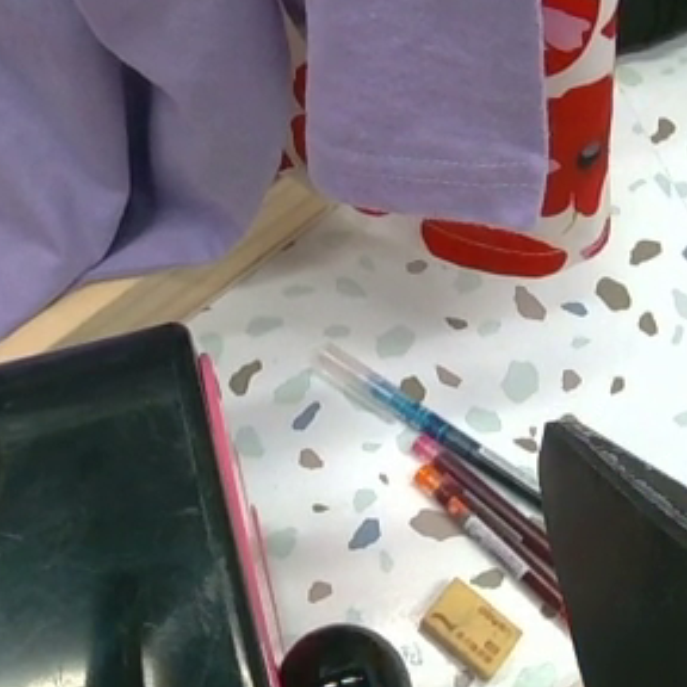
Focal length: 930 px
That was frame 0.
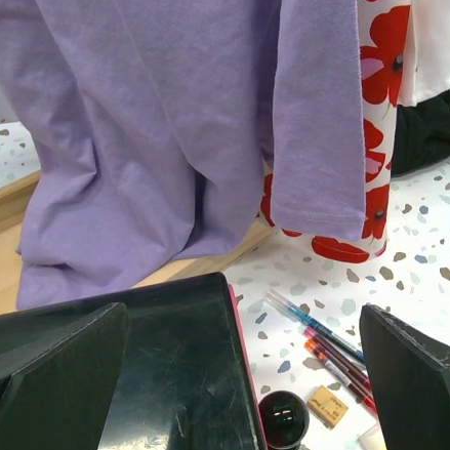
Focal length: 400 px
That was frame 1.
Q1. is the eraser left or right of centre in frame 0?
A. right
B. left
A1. A

